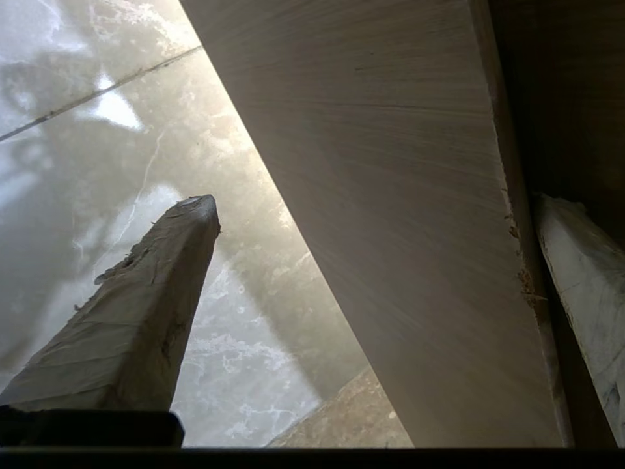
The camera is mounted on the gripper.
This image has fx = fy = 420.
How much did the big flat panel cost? Can't tell from a photo.
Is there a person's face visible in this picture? No, there is no face in view.
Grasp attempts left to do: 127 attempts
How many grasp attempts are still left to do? 127 attempts
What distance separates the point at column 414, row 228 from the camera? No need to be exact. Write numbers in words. Sixteen centimetres.
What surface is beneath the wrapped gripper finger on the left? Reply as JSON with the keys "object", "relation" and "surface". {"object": "wrapped gripper finger", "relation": "above", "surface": "grey marbled floor"}
